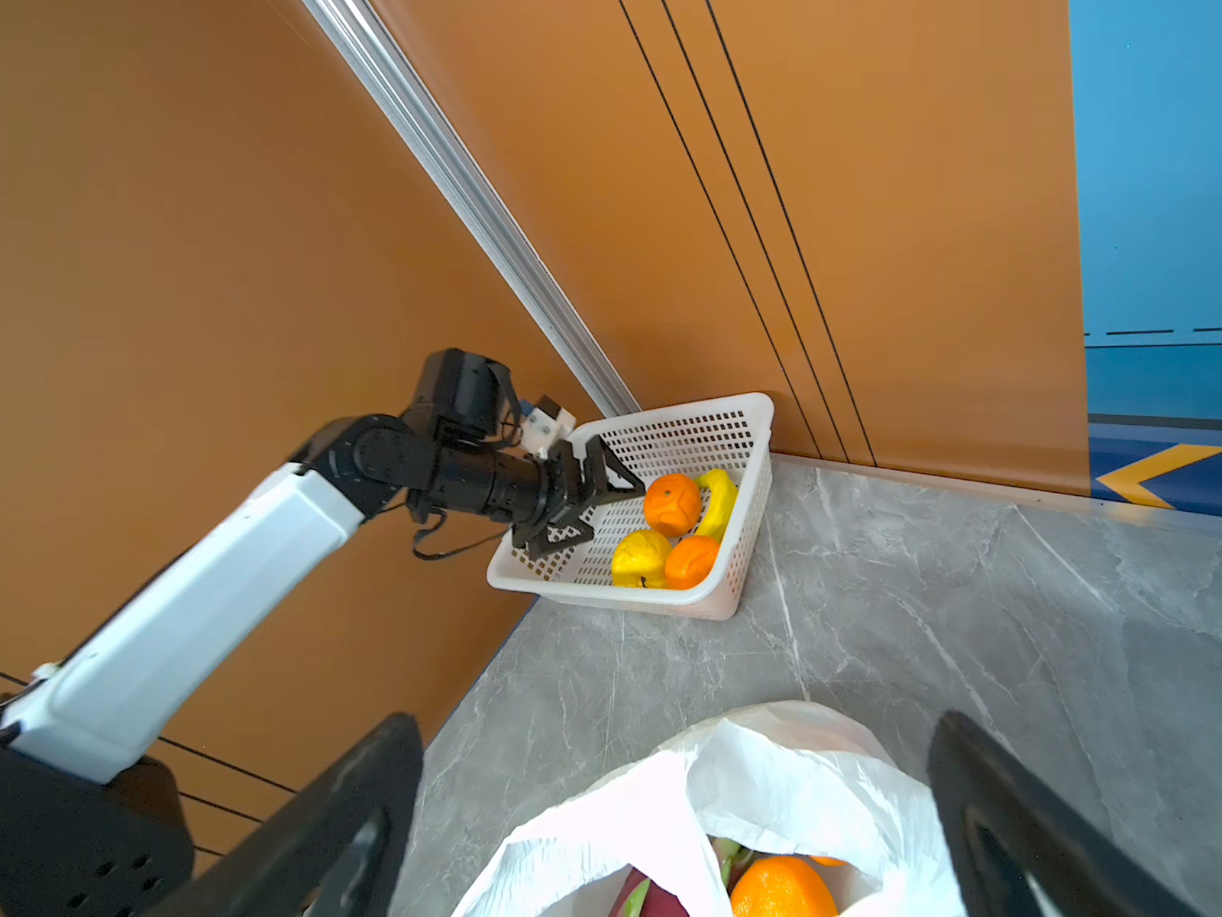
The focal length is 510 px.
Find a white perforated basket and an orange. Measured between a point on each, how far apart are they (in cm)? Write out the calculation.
White perforated basket: at (698, 437), depth ≈ 69.6 cm
Orange: at (672, 498), depth ≈ 64.7 cm
Offset in the image plane ≈ 8.1 cm
Depth offset = 69.6 - 64.7 = 4.9 cm
Straight-line distance = sqrt(offset in the image plane^2 + depth offset^2) = sqrt(8.1^2 + 4.9^2) = 9.5 cm
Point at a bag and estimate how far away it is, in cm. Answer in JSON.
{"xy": [779, 778], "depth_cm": 24.1}
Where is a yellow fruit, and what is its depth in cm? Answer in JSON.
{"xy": [637, 568], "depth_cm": 57.6}
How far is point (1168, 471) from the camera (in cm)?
41.5
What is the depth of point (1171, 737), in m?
0.33
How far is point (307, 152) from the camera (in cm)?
55.9
